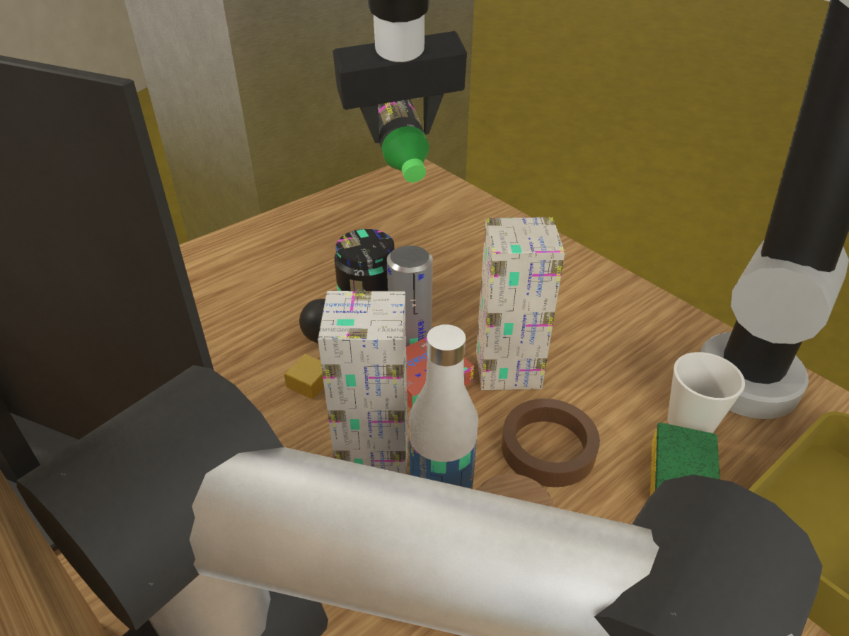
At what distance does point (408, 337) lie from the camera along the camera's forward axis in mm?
819

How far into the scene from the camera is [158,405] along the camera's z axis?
34.8 cm

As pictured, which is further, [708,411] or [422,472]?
[708,411]

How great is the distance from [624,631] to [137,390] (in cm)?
38.9

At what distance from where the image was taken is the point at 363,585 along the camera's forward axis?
1.059ft

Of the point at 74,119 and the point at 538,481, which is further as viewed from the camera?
the point at 538,481

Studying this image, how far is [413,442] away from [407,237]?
523mm

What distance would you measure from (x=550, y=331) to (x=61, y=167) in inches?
19.77

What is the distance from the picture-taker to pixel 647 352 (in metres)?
0.848

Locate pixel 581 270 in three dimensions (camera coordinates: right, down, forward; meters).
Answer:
(0.230, -0.070, 0.982)

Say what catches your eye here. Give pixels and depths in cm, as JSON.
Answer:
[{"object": "box", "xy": [517, 301], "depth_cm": 70.9}]

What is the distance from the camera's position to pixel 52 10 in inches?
101.85

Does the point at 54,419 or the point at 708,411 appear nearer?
the point at 54,419

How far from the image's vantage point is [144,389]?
1.688ft

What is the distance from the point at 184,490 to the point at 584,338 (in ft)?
2.077

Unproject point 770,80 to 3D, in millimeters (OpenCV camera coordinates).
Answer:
(1657, -1136, 3212)

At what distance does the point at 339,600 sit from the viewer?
332 millimetres

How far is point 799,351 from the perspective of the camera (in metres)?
1.755
